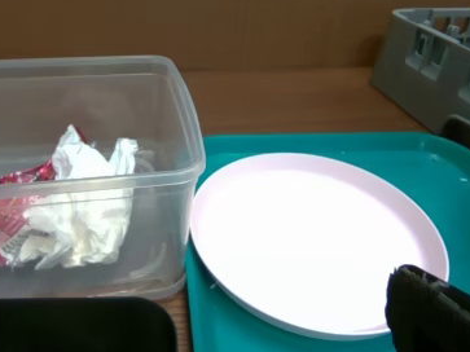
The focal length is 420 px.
1. Estimate how far the plate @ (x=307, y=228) sits to the left or right of the gripper tips. (in inches)
Right 3.7 inches
2. Along the gripper's forward direction, how far do the fingertips have left to the plate? (in inches)
7.7 inches
